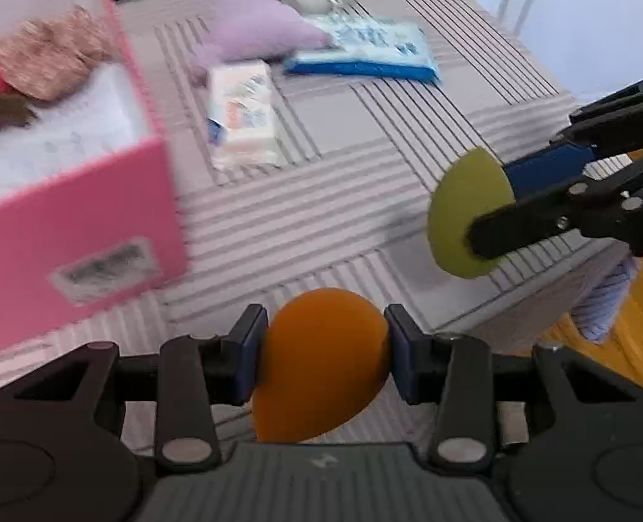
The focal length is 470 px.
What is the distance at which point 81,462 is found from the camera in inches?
2.17

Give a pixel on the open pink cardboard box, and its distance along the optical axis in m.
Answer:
[2,252], 0.156 m

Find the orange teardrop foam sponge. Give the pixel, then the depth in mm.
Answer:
[318, 363], 134 mm

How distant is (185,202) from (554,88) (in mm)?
347

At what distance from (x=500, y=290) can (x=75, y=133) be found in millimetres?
304

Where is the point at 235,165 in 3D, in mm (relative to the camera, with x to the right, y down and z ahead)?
(-56, -61, 295)

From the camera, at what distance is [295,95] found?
337mm

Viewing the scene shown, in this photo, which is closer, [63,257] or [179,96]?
[63,257]

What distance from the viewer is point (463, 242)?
194 millimetres

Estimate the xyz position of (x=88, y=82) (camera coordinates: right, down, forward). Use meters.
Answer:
(-0.184, -0.135, 0.315)

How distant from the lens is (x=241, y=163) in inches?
11.61

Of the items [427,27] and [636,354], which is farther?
[636,354]

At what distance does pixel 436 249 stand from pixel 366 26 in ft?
0.843

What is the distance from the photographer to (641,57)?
3.213 feet

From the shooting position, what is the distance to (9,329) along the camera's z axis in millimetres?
202

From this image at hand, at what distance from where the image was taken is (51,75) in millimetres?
273

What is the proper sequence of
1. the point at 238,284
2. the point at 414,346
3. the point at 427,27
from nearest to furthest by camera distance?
1. the point at 414,346
2. the point at 238,284
3. the point at 427,27

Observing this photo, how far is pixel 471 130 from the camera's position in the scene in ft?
1.116

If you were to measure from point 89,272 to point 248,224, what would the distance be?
104 mm
